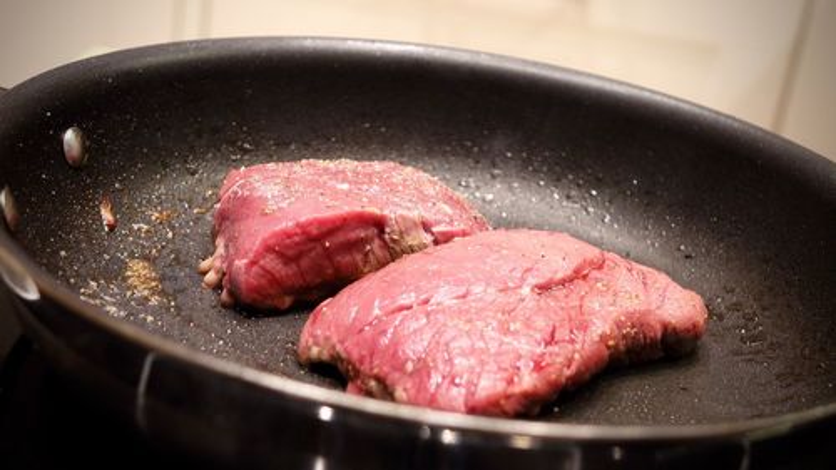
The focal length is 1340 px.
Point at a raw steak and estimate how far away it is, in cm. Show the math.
Location: (500, 323)
Edge pixels: (300, 340), (701, 303)
Size in the image = sqrt((701 - 300)^2 + (340 - 303)^2) = 403 px
Real size: about 12.5 cm
Depth = focal length * real size / size in the image = 1340 * 12.5 / 403 = 41.6 cm
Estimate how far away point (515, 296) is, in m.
0.420
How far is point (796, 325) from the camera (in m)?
0.461
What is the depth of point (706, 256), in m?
0.501
